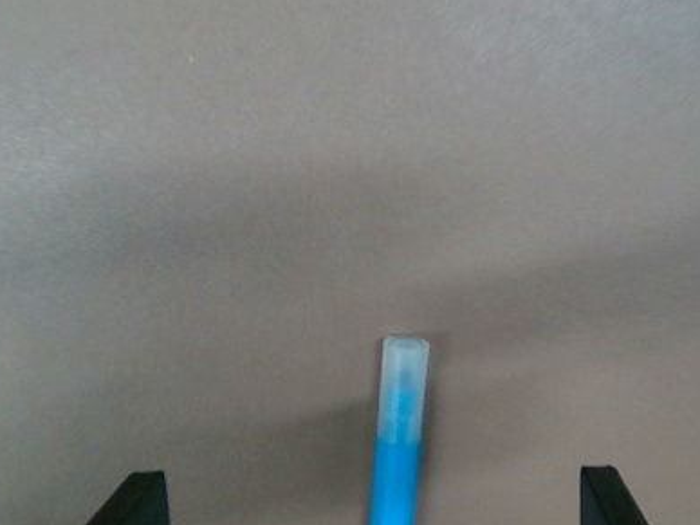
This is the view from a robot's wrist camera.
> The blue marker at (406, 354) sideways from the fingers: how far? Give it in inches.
0.3 inches right or so.
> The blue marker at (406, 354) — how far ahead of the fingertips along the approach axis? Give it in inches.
Roughly 3.1 inches.
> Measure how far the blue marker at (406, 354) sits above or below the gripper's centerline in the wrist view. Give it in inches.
Just 0.3 inches up.
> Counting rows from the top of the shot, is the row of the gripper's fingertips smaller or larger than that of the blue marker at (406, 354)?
The row number is larger for the gripper's fingertips.
